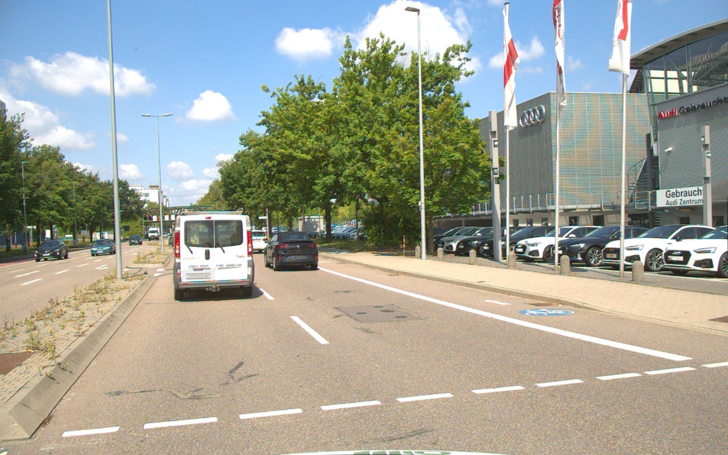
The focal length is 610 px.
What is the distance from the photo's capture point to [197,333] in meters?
9.68

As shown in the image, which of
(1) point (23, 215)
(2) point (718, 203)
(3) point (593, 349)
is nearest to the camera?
(3) point (593, 349)

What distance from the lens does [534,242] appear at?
934 inches

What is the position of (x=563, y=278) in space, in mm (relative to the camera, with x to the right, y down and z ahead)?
(4973, 1339, 15710)

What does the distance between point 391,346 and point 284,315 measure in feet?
12.9

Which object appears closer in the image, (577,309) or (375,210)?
(577,309)

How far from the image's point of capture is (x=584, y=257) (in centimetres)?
2086

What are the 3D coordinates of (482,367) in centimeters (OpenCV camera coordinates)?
(124, 151, 672)

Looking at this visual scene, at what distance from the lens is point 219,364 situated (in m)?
7.18

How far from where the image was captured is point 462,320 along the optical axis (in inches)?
408

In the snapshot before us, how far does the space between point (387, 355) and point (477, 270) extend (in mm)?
12463

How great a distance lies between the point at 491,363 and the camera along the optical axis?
6.99 metres

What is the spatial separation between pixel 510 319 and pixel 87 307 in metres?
8.14

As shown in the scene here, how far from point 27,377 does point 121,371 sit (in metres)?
1.13

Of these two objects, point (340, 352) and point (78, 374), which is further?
point (340, 352)

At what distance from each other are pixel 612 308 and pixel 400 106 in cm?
2464

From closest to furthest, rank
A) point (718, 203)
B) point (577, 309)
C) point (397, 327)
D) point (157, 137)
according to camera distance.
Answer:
point (397, 327) < point (577, 309) < point (718, 203) < point (157, 137)

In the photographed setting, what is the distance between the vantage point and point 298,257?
23636 mm

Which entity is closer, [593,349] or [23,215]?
[593,349]

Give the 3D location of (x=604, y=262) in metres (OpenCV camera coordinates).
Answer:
(7.48, 1.17, 19.51)

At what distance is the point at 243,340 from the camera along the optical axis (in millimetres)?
8868

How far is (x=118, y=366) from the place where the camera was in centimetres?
726

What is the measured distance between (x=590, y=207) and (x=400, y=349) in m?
47.9
